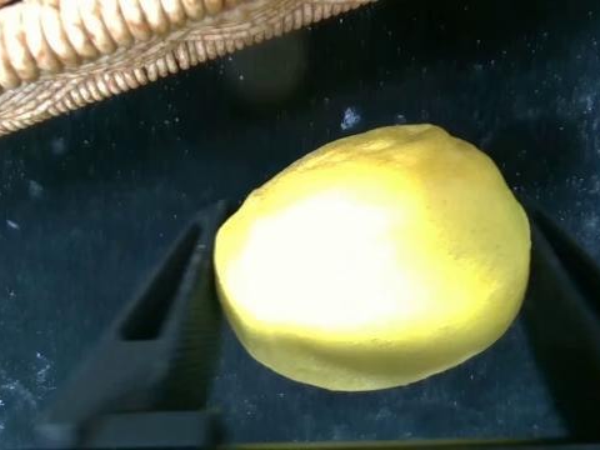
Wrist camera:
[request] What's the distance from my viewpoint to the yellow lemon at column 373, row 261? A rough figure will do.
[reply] around 8 cm
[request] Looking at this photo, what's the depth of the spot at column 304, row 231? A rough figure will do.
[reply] around 8 cm
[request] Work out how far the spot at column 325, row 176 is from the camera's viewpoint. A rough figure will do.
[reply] around 8 cm
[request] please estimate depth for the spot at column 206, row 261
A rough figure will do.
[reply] around 10 cm
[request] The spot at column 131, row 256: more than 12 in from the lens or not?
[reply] nope
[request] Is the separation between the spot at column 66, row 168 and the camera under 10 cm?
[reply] nope
